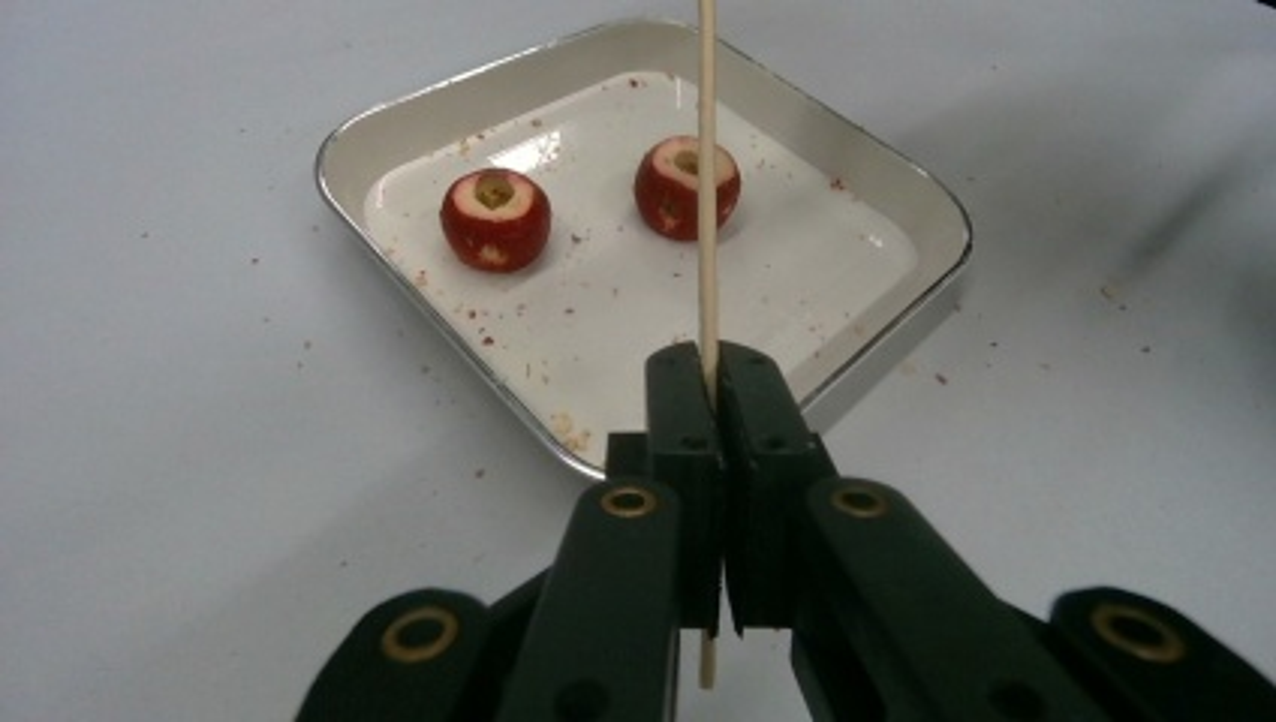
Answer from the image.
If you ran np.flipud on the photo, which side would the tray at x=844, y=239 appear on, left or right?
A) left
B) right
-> B)
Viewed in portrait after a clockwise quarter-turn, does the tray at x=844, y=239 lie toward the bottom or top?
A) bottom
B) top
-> A)
